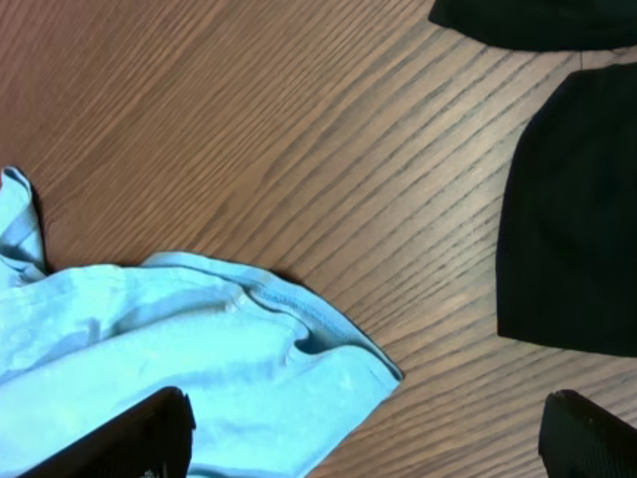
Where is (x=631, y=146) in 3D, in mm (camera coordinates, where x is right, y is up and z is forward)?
(117, 34, 167)

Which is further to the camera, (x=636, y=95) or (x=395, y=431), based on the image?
(x=395, y=431)

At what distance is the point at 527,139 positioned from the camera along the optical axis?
7.79 inches

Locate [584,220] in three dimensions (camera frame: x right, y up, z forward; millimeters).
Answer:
(106, 7, 181)

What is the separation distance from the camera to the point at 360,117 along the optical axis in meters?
0.248

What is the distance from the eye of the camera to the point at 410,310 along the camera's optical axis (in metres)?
0.251

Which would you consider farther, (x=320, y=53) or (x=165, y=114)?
(x=165, y=114)

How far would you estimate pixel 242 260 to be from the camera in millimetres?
301

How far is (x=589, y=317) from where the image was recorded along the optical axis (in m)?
0.199

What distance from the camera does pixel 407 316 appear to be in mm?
252

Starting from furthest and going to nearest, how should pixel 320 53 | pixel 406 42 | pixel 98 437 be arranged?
pixel 320 53 → pixel 406 42 → pixel 98 437

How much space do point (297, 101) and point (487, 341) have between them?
0.162 meters

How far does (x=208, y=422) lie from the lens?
0.331 meters

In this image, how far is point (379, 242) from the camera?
0.831 feet

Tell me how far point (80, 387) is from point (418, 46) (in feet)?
1.104

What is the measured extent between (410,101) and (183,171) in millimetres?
155

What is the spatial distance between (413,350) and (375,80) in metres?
0.143

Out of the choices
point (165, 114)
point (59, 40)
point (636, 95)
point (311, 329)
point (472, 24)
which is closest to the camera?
point (636, 95)

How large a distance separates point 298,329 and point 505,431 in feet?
0.413

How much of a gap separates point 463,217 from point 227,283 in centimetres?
15.3

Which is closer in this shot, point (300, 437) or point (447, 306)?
point (447, 306)

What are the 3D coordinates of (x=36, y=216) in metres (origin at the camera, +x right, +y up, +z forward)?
(-0.217, 0.018, 0.391)

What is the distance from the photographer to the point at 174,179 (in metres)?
0.317
